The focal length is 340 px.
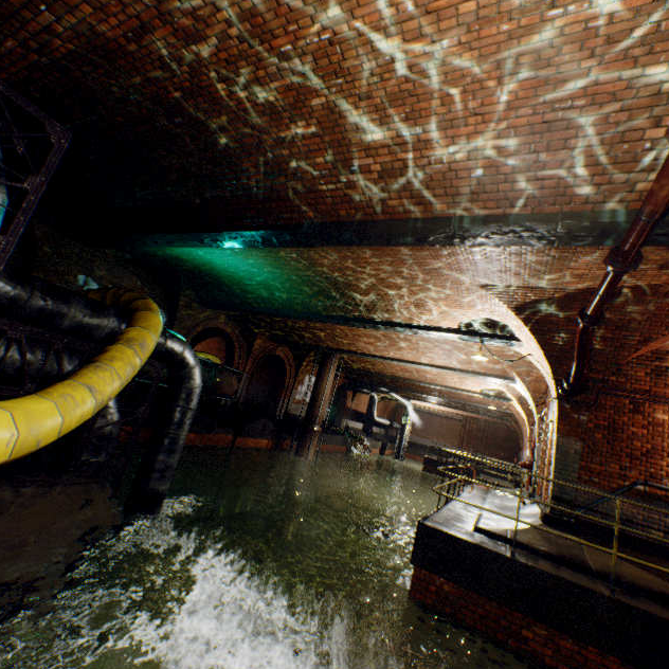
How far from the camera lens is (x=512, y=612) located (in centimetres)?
516

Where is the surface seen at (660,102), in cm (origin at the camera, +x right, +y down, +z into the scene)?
(284, -202, 294)

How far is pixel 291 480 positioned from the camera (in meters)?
17.5

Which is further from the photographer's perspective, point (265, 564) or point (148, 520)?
point (265, 564)

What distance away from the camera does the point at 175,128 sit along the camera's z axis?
5010 mm

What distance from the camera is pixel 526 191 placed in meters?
4.05

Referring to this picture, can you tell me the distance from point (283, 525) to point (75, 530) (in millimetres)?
16547

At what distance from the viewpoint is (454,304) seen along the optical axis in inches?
326

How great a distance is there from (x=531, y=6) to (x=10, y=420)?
4.75 m

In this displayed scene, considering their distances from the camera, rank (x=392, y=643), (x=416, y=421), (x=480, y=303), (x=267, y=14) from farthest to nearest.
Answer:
(x=416, y=421) → (x=392, y=643) → (x=480, y=303) → (x=267, y=14)

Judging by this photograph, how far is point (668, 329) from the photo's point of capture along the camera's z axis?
20.3ft

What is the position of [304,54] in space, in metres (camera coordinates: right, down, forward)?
(-0.31, -2.85, 3.45)

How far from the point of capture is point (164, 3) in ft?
10.8

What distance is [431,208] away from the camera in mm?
4745

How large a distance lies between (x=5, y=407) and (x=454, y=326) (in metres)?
8.81

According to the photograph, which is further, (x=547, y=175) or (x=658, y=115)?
(x=547, y=175)

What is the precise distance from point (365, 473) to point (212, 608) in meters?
28.7

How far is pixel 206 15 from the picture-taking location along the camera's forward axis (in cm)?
331

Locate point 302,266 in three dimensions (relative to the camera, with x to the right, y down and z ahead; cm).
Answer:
(-82, -175, 868)

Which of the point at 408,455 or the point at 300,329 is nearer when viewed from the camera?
the point at 300,329

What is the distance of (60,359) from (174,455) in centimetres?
335

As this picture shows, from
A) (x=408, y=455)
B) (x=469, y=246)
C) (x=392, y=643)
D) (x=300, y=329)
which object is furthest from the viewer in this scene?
(x=408, y=455)

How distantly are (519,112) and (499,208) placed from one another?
1187 mm
